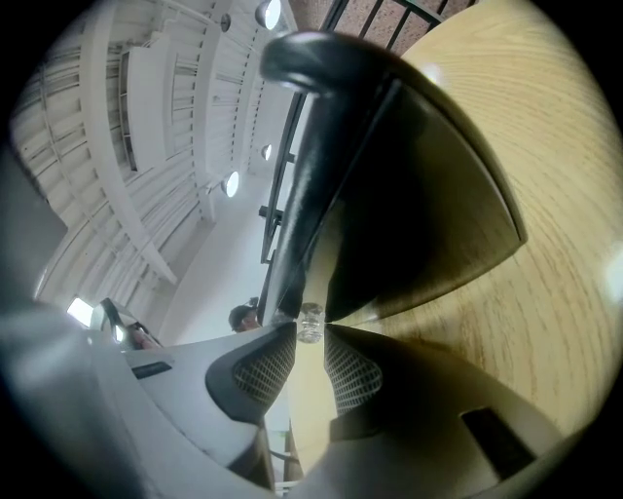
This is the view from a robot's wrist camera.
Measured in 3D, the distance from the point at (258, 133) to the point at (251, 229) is 491 centimetres.
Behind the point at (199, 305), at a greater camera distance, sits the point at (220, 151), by 93 centimetres.
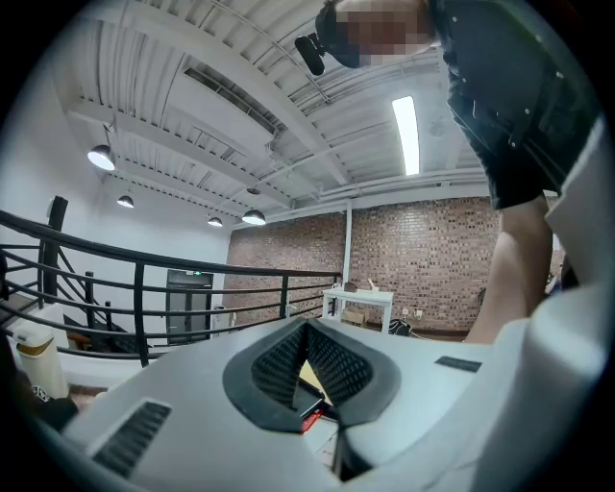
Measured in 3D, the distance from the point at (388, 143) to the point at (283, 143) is 251 centimetres.
